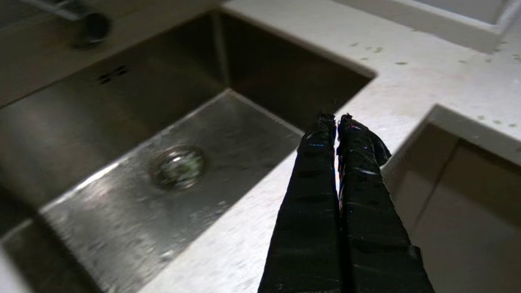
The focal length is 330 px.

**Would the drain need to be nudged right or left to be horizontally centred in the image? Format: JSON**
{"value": "right"}

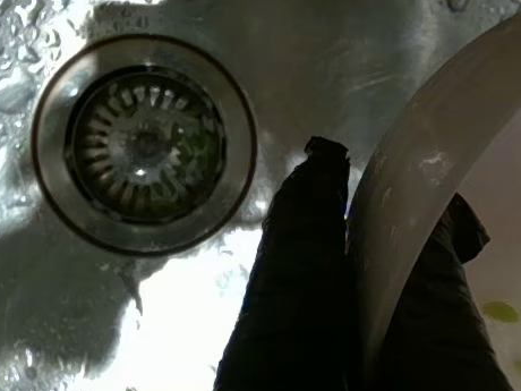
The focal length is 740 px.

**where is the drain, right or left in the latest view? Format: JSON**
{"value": "left"}

